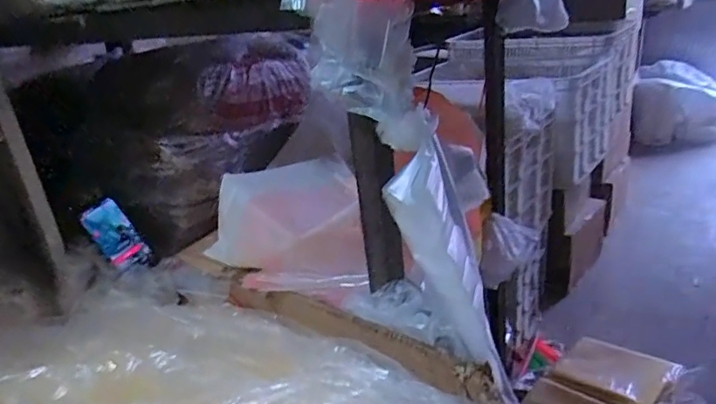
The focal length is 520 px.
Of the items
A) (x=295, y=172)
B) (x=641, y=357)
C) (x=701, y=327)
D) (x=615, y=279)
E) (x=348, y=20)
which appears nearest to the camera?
(x=348, y=20)

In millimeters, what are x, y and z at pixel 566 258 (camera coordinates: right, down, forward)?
(649, 176, 1621)

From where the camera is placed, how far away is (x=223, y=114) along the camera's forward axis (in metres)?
1.068

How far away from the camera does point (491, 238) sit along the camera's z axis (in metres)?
0.862

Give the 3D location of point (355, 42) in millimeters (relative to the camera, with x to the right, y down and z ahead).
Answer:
(-2, -147, 480)

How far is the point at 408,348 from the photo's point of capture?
24.40 inches

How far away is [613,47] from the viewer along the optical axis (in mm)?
1669

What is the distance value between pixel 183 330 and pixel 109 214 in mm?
338

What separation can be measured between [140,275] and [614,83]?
1595mm

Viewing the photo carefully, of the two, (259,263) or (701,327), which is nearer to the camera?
(259,263)

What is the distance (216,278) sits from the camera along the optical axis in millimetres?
875

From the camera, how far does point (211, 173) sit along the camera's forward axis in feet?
3.288

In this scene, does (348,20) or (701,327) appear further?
(701,327)

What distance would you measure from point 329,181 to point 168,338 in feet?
1.177

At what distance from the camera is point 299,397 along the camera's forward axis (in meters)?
0.651

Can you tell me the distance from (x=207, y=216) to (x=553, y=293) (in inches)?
44.88

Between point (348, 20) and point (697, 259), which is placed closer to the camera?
point (348, 20)

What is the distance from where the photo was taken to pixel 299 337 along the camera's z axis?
0.752 metres

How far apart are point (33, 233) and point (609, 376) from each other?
1.085 metres

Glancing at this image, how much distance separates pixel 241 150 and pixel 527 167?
0.670 meters

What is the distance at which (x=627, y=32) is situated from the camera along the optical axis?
1726 millimetres

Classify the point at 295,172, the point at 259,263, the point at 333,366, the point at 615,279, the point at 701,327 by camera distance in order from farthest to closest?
the point at 615,279 → the point at 701,327 → the point at 295,172 → the point at 259,263 → the point at 333,366

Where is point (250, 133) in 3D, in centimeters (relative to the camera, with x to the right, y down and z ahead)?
(-23.0, -14.6, 110.7)
